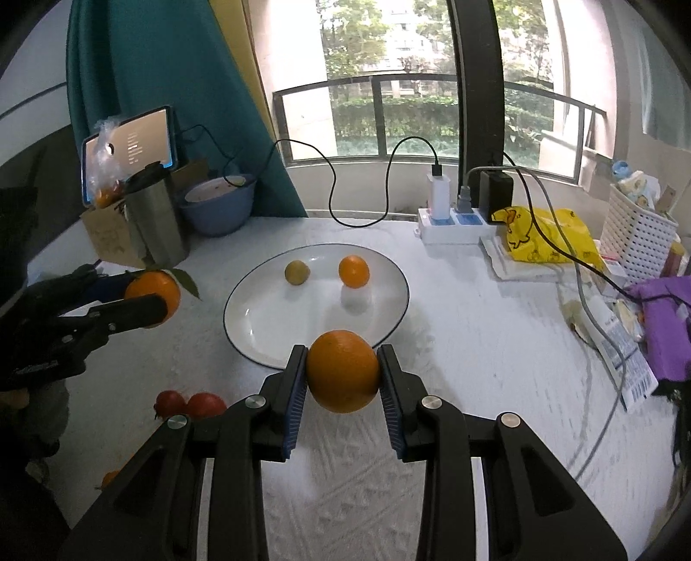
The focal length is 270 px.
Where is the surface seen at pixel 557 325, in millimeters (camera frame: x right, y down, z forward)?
(215, 43, 198)

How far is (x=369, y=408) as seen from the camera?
179 millimetres

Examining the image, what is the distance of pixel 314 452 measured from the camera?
15.5cm

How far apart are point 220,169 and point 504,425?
0.628 meters

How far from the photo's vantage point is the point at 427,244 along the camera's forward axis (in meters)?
0.347

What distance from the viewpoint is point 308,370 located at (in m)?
0.105

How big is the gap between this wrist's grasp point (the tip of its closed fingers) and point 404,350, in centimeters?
10.4

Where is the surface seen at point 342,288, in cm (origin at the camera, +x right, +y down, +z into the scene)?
(0.1, 0.7, 28.5)

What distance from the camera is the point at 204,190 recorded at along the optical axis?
0.459 metres

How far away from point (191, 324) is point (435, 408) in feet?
0.934

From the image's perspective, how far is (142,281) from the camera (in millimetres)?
141

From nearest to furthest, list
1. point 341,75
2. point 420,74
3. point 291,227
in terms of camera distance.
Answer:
point 291,227 < point 420,74 < point 341,75

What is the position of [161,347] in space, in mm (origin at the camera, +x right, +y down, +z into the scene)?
(-204, 74, 244)

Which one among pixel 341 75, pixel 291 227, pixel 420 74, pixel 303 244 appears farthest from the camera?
pixel 341 75

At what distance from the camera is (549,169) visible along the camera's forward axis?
1.398m

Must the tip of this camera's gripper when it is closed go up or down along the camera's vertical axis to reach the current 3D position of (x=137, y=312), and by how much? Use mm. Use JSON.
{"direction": "up", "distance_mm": 19}

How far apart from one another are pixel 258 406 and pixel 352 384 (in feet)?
0.122

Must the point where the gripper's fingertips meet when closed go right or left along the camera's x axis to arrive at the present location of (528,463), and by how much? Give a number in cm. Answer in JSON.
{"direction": "right", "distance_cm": 5.1}

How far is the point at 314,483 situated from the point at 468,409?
0.120 meters

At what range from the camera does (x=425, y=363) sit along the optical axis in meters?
0.202

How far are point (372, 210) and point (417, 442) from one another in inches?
77.44

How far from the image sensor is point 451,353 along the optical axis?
0.206 metres

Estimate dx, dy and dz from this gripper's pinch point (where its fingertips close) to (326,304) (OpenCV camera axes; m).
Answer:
(-0.016, -0.013, 0.140)

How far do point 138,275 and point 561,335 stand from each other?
36.3cm

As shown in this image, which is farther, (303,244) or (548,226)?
(303,244)

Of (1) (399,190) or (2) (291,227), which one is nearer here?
(2) (291,227)

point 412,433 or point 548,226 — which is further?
point 548,226
